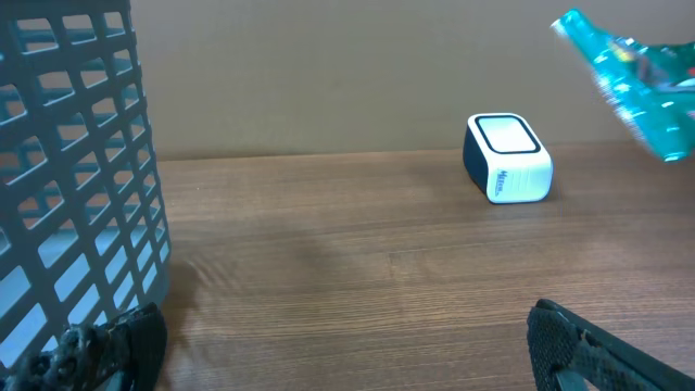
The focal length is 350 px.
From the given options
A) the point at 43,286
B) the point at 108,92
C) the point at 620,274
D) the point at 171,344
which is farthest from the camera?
the point at 620,274

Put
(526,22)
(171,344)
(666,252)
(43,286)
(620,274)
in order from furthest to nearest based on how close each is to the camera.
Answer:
1. (526,22)
2. (666,252)
3. (620,274)
4. (171,344)
5. (43,286)

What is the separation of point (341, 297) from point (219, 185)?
294 mm

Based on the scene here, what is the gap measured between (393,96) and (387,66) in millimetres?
49

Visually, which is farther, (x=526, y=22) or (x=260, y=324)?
(x=526, y=22)

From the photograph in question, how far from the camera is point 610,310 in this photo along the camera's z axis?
313mm

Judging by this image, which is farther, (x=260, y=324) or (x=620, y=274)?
(x=620, y=274)

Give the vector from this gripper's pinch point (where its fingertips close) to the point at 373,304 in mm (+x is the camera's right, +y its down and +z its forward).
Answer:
(22, 66, 229)

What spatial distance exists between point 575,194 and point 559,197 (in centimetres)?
2.6

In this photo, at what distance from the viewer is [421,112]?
0.61 m

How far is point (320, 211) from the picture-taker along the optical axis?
0.47 metres

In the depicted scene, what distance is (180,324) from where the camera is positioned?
0.31 meters

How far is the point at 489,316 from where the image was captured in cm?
31.0

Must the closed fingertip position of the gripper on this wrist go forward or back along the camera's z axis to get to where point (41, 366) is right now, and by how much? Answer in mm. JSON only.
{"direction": "back", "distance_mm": 32}

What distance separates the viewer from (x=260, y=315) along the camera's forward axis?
1.033ft

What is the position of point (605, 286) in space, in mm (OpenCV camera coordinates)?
(248, 87, 338)

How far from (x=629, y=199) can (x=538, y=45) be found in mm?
274

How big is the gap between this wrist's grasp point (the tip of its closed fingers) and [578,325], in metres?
0.06

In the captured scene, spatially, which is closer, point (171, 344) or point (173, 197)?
point (171, 344)

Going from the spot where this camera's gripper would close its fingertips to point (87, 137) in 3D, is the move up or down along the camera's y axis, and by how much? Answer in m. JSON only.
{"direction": "up", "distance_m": 0.068}

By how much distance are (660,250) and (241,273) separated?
1.493ft

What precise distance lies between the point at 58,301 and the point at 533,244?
0.42 meters

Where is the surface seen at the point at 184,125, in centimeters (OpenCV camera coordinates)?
(-28.1, -12.0, 59.4)

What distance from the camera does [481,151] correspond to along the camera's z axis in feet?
1.55

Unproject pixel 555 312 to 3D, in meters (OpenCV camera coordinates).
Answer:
(0.049, 0.028, 0.084)

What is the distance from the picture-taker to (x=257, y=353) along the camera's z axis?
28.1 cm

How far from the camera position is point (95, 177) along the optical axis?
0.21 meters
